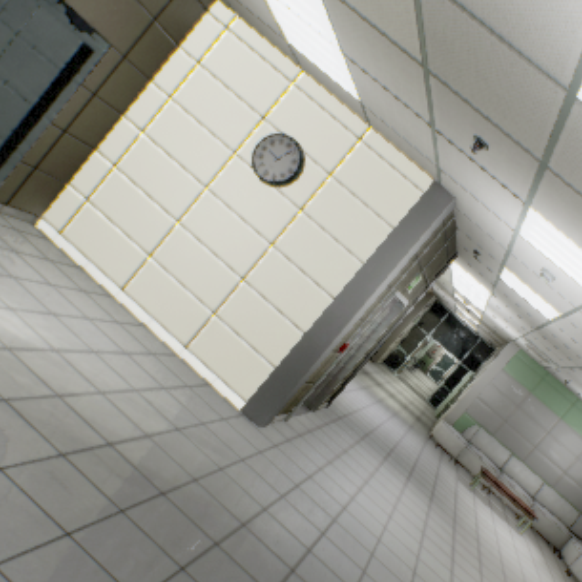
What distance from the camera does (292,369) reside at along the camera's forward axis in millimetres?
6734

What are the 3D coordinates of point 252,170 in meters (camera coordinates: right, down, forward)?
(-0.35, -1.29, 7.17)

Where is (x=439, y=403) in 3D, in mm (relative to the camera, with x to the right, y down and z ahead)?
(5874, 4436, 22853)

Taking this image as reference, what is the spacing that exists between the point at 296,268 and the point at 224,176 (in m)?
1.33

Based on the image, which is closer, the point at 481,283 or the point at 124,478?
the point at 124,478

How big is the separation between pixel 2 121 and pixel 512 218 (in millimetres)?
4974

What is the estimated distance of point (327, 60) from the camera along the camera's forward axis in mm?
5904

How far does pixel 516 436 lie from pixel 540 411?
90cm

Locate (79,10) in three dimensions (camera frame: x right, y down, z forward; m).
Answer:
(-1.83, -2.50, 6.35)

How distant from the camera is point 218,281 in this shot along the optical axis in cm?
712

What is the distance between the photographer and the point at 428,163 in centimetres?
614

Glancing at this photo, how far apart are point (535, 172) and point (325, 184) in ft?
10.4

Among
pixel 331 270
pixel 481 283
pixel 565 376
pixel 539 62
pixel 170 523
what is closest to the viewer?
pixel 539 62

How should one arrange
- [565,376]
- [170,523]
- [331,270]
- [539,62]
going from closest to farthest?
[539,62]
[170,523]
[331,270]
[565,376]

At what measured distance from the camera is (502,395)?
1480 cm

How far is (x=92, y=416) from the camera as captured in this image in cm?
457

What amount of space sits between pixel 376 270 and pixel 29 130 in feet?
12.1

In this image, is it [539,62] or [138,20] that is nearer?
[539,62]

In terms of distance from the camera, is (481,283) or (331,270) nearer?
(331,270)

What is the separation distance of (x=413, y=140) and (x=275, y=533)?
12.3ft

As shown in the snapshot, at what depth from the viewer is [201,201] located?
730cm

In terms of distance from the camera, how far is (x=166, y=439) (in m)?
5.01

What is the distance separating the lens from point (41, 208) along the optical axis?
7.71m
